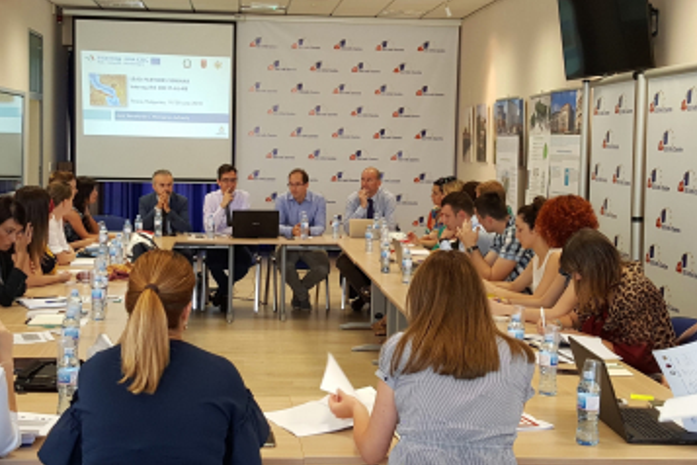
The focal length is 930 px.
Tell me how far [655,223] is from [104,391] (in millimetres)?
5207

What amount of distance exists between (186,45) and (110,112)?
1.34 metres

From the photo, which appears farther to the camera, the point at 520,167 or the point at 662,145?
the point at 520,167

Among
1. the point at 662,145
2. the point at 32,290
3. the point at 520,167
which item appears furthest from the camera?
the point at 520,167

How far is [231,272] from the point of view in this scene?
8.30 meters

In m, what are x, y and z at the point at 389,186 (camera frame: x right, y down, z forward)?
(0.57, -0.64, 12.97)

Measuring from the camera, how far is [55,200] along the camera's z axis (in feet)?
23.1

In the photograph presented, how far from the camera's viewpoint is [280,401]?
317cm

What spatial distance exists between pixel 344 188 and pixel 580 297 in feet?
30.0

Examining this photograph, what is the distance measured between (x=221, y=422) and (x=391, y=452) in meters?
0.50

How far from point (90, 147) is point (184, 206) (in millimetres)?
3819

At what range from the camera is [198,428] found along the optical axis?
218 cm

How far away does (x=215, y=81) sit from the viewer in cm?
1245

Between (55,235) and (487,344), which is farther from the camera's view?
(55,235)

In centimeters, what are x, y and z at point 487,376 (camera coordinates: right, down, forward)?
(35, 36, 239)

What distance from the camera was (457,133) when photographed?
511 inches

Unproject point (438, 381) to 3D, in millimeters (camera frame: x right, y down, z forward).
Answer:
(227, 377, 2380)

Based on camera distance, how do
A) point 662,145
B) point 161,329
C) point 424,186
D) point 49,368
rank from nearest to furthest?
point 161,329 < point 49,368 < point 662,145 < point 424,186

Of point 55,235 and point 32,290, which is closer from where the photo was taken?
point 32,290

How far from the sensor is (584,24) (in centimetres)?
747

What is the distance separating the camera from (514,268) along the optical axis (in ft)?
20.5

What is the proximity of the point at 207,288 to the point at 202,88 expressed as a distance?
13.5 ft

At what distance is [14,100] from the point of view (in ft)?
33.0
